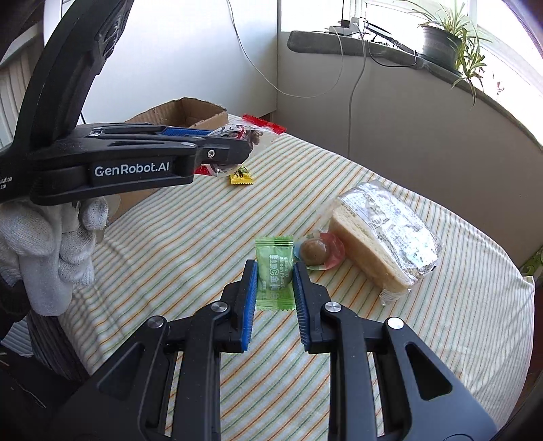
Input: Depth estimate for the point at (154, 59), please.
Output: Roughly 30.5 cm.
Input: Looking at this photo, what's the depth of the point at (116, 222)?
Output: It's roughly 21.3 cm from the lens.
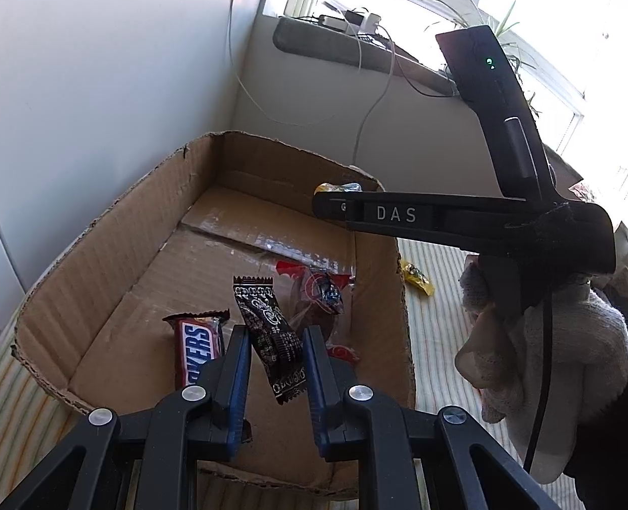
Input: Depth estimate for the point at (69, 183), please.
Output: Roughly 18.5 cm.
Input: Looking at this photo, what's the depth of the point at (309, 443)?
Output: It's roughly 14.7 cm from the lens.
